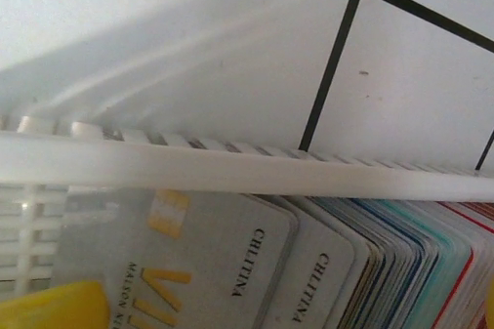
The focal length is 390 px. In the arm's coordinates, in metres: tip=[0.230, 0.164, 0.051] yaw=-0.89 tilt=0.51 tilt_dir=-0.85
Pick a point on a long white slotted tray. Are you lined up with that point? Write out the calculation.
Long white slotted tray: at (266, 166)
Where the gripper would land: (293, 297)
Error right in the picture: about -0.006 m
Error up in the picture: about 0.038 m
Picture right, in the arm's axes = (cos(yaw), sin(yaw)) = (cos(-0.89), sin(-0.89)) = (0.629, -0.777)
Picture up, in the arm's axes = (-sin(yaw), cos(yaw)) = (0.777, 0.629)
Move = error right * picture right + error up * picture up = -0.006 * (0.629, -0.777) + 0.038 * (0.777, 0.629) = (0.026, 0.029) m
Goal = tip + move = (0.230, 0.164) + (0.026, 0.029) = (0.256, 0.193) m
Length of the move = sqrt(0.026^2 + 0.029^2) = 0.039 m
Lined up (within 0.02 m)? 0.039 >= 0.02, so no
